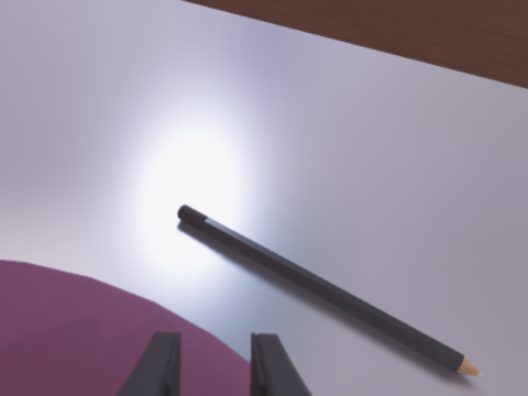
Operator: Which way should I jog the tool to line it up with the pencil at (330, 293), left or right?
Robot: right
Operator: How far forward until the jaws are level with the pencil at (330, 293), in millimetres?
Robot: 87
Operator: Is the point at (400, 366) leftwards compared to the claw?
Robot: nope
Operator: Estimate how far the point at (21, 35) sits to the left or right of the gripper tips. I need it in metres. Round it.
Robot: left: 0.13
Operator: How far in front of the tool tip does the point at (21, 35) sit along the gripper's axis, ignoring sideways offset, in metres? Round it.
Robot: 0.24
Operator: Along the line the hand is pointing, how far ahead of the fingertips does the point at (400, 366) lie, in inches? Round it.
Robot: 3
